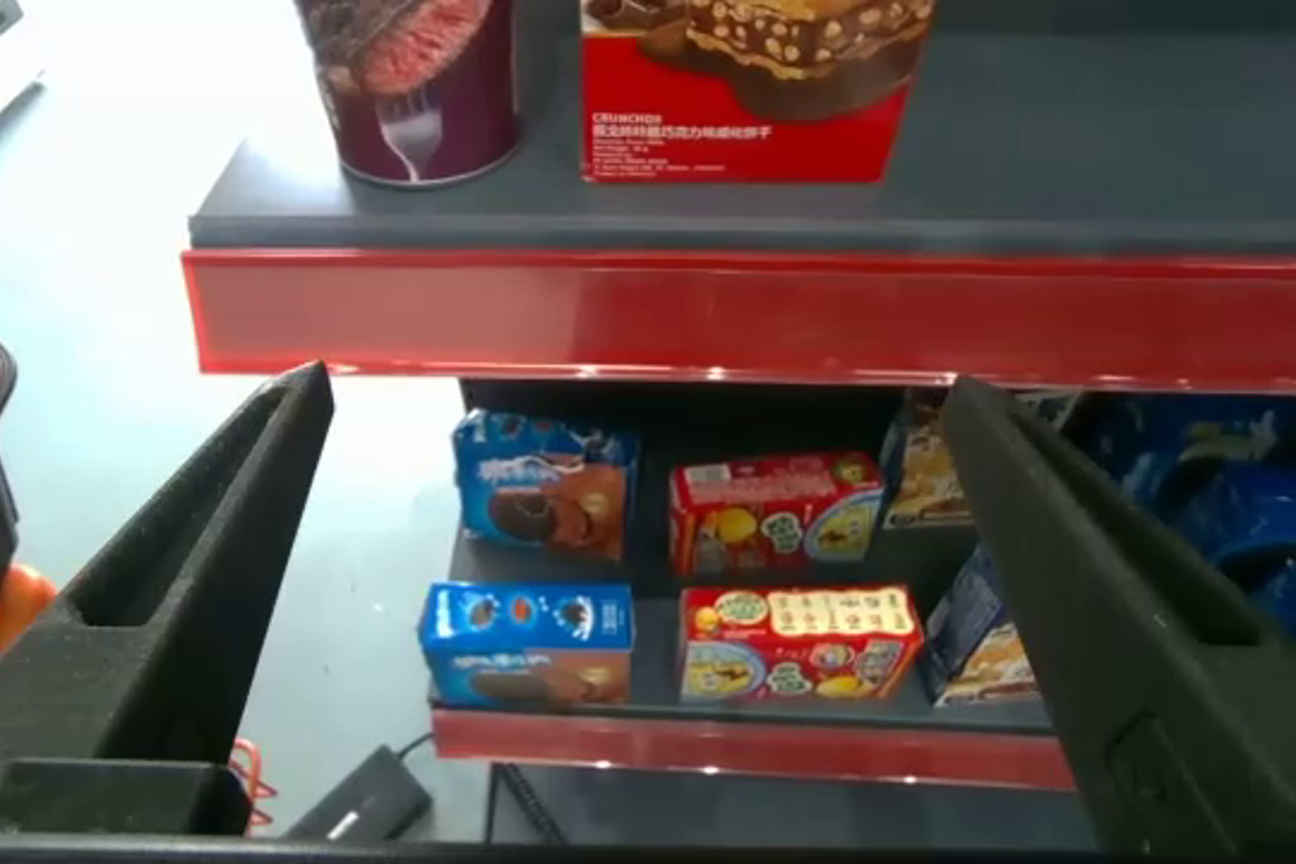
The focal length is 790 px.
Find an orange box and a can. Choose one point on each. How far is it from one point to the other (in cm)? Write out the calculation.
Orange box: at (778, 644), depth ≈ 49.6 cm
Can: at (416, 56), depth ≈ 22.8 cm
Difference across the image ≈ 29.8 cm
Depth difference = 49.6 - 22.8 = 26.8 cm
Total distance = √(difference across the image² + depth difference²) = √(29.8² + 26.8²) = 40.1 cm
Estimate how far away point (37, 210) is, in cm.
214.6
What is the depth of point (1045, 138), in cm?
26.3
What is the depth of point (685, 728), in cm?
54.0
